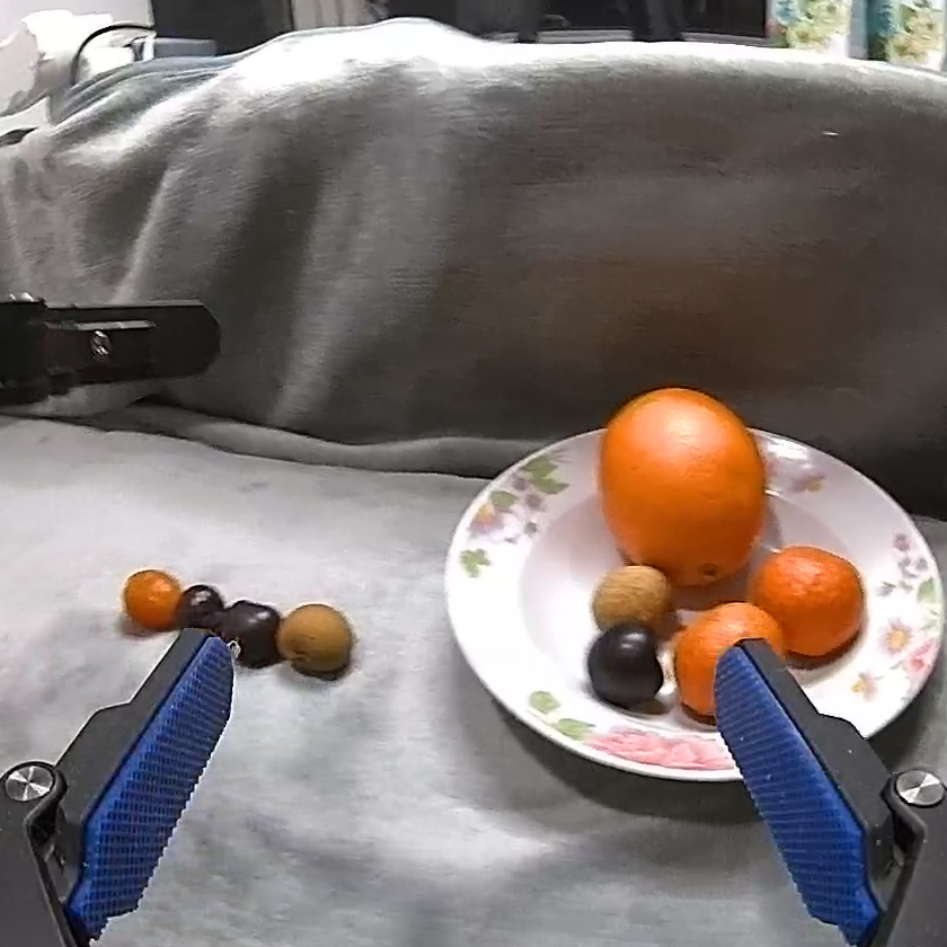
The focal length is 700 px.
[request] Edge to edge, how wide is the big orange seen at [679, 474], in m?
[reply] 0.06 metres
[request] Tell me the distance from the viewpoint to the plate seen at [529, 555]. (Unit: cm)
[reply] 26 centimetres or so.
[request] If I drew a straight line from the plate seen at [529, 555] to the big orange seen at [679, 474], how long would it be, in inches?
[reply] Best guess: 3 inches.
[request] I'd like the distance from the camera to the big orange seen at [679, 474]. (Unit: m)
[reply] Somewhere near 0.23 metres.
